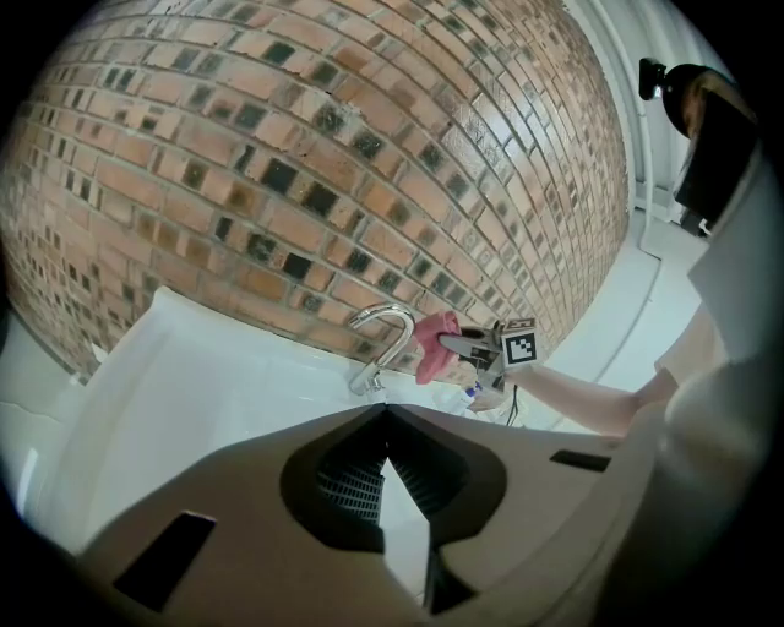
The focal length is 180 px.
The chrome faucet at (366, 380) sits 0.429 meters from the camera.
